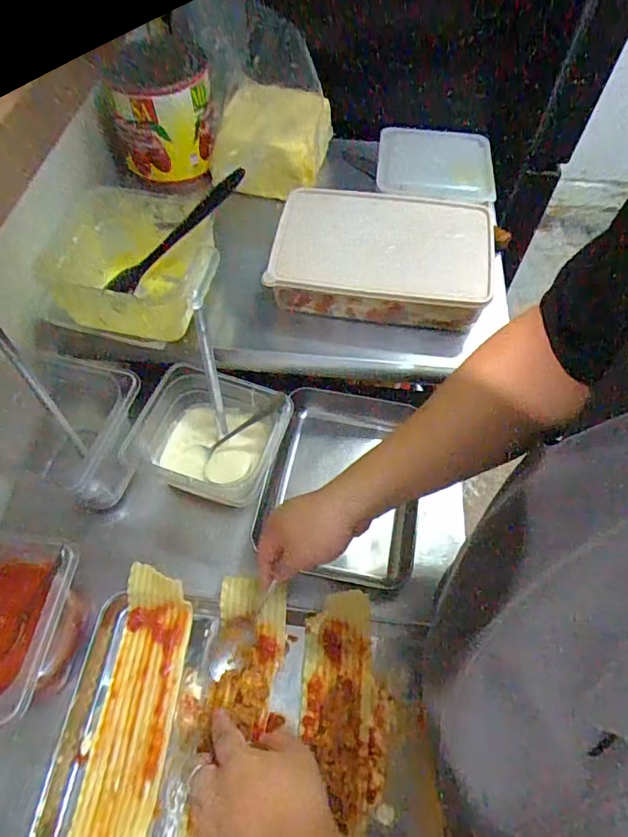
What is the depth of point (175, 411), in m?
0.60
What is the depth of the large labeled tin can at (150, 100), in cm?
75.2
